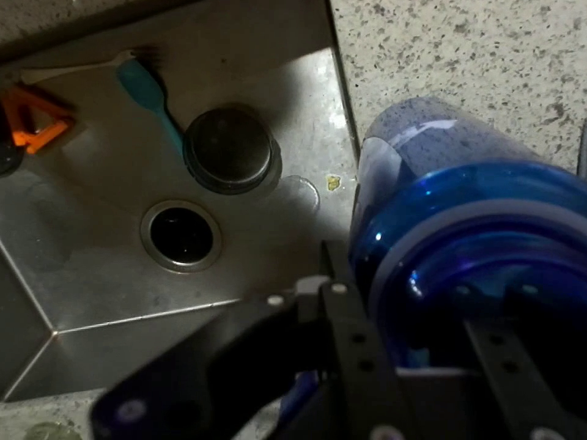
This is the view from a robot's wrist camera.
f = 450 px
Question: Not the pixel distance, the real one: how far is the surface at 315,180 from the surface at 106,217?
Answer: ~29.3 centimetres

Question: How far is the surface at 390,223 from where the picture was taken?
Answer: About 14.1 centimetres.

Question: What distance separates the surface at 263,120 from the camera?
Answer: Estimated at 53.9 centimetres.

Question: What's farther from the viewpoint: the surface at 106,217 or the surface at 581,145?
Answer: Probably the surface at 106,217.

Question: Looking at this photo, is the surface at 498,266 farther from the camera than the surface at 452,101?
Answer: Nope.

